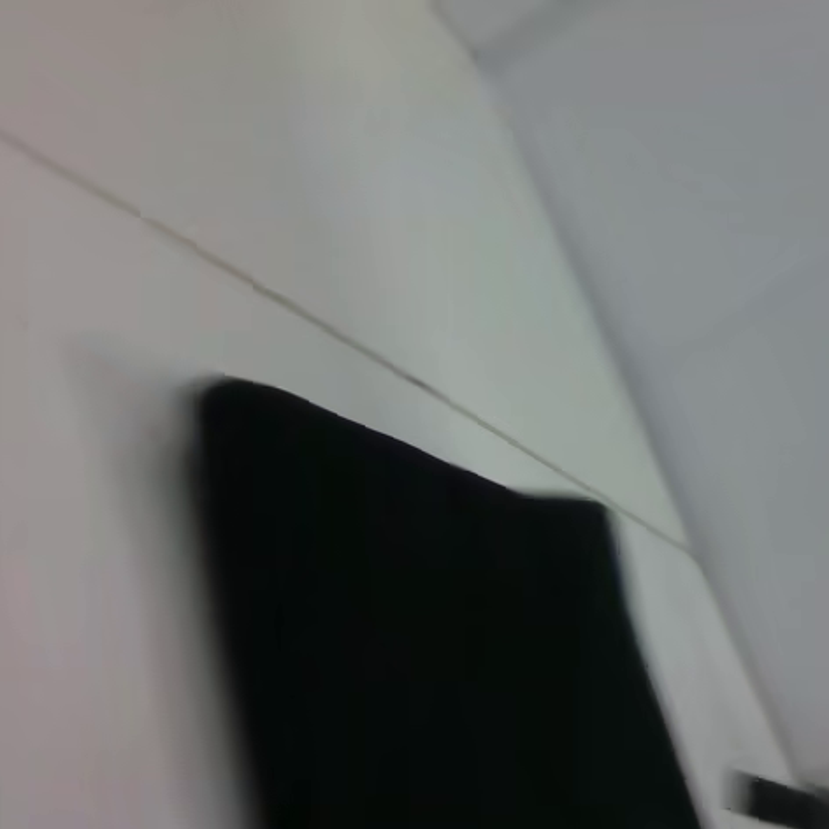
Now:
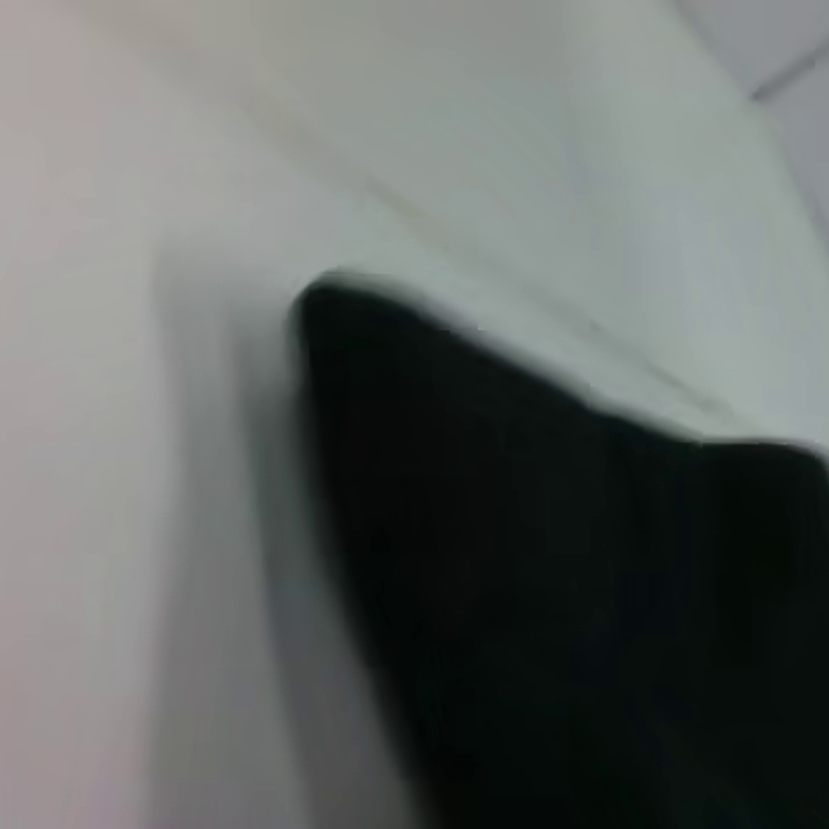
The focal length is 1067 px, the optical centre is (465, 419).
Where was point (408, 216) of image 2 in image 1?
[70, 169]
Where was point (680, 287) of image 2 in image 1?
[401, 263]
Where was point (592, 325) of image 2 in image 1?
[292, 300]
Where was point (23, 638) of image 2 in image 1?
out of view
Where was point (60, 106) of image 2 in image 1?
out of view
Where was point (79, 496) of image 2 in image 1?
out of view
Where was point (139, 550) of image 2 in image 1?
out of view
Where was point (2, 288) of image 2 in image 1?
out of view
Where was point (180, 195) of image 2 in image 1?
out of view
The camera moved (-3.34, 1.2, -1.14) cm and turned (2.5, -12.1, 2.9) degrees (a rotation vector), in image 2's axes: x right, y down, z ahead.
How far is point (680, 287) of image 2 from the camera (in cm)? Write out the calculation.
Same point in image 1: (401, 263)
Lens distortion: small
Without the rotation = (401, 263) rotated by (-2.5, 12.1, -2.9) degrees = (621, 307)
Parallax in x = 621 − 680 = -59 px
Pixels from centre = 621 − 465 = 156 px
Depth = (focal length × move right − pixels from centre × move ahead) / parallax = (1067 × (-3.34) − 156 × (-1.14)) / (-59) = (-3563.78 − (-177.84)) / (-59) = -3385.94 / (-59) = 57.4 cm
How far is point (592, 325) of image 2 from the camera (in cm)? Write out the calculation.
Same point in image 1: (292, 300)
Lens distortion: small
Without the rotation = (292, 300) rotated by (-2.5, 12.1, -2.9) degrees = (515, 351)
Parallax in x = 515 − 592 = -77 px
Pixels from centre = 515 − 465 = 50 px
Depth = (focal length × move right − pixels from centre × move ahead) / parallax = (1067 × (-3.34) − 50 × (-1.14)) / (-77) = (-3563.78 − (-57)) / (-77) = -3506.78 / (-77) = 45.5 cm
